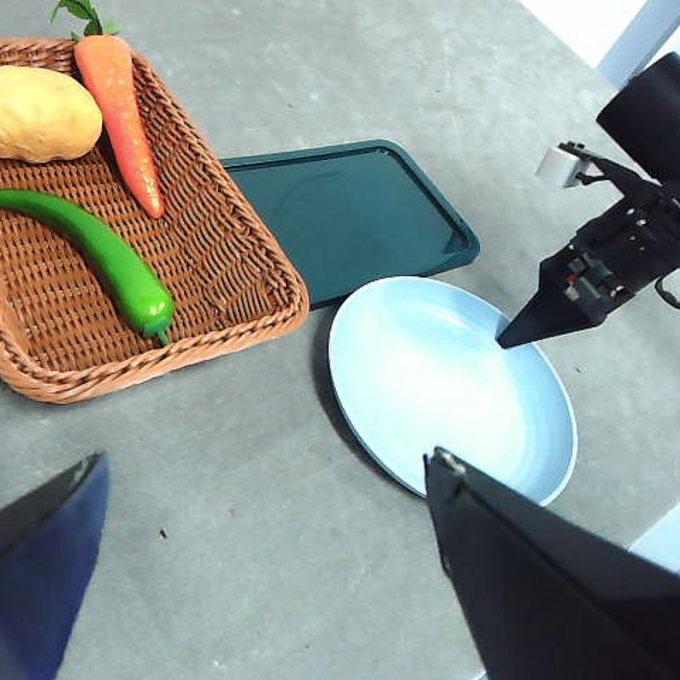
Which is the farther of the pepper and the carrot from the gripper's fingertips?
the carrot
Tell me, which is farther from the gripper's fingertips: the wicker basket near (233, 303) or the yellow-orange potato?
the yellow-orange potato
Should the gripper move to the right or to the left in order to line up with the blue plate near (429, 374)?
right
If the gripper moves 50 centimetres forward, will its fingertips undershoot the blue plate near (429, 374)?
nope
